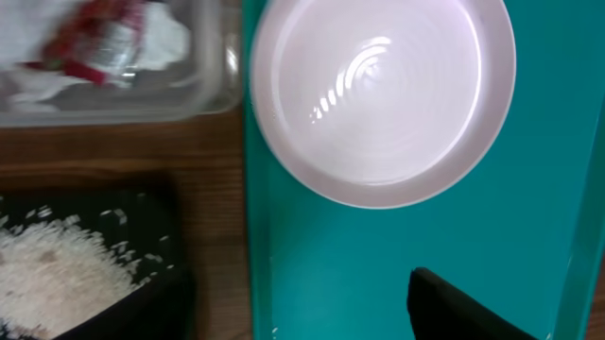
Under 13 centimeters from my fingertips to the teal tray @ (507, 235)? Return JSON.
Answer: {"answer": false}
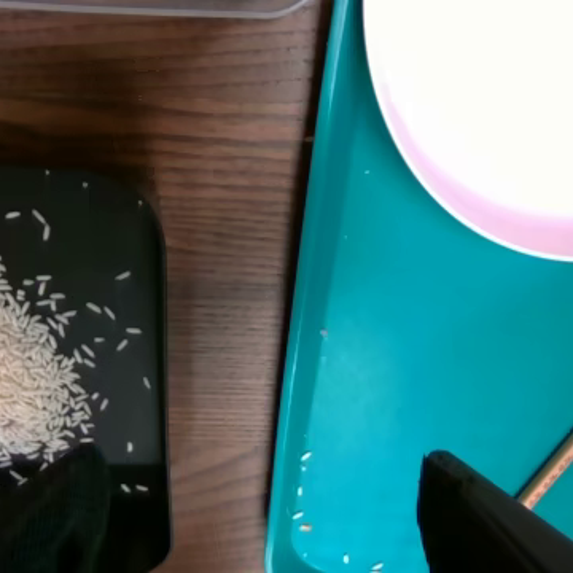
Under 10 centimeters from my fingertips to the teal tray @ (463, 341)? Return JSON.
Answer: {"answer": false}
